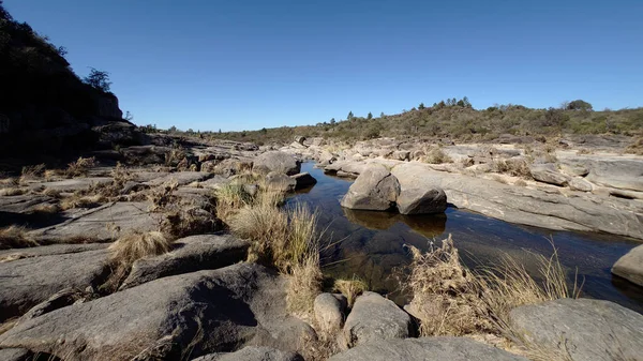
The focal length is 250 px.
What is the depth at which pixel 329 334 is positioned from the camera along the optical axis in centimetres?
266

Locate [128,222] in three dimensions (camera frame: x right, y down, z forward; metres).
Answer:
(-3.45, 0.75, 4.46)

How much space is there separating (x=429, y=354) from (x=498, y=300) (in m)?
1.54

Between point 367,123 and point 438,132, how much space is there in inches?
788

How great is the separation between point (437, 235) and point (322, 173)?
1062 cm

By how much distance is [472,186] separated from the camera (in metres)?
8.59

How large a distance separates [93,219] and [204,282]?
10.8 ft

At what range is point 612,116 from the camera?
28.0 meters

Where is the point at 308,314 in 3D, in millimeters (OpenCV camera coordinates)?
(-165, 1652, 3078)

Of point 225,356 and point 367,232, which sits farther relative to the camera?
point 367,232

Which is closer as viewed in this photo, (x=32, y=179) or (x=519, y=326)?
(x=519, y=326)

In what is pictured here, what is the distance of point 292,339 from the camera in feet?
8.67

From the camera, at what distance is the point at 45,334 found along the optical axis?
1960 mm

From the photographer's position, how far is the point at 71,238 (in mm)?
3879

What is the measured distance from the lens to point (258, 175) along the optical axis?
451 inches

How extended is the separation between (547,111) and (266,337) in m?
41.6

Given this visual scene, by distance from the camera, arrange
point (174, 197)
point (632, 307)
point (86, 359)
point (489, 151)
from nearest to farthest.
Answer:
point (86, 359)
point (632, 307)
point (174, 197)
point (489, 151)

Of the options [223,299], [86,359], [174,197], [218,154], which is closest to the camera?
[86,359]

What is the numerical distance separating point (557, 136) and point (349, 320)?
86.6 feet

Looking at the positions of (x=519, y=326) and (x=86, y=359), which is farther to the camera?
(x=519, y=326)

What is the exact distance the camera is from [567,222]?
21.3 ft

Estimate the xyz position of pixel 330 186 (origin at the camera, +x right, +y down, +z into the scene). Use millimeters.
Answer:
(439, 310, 12039)

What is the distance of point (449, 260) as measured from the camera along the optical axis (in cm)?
336
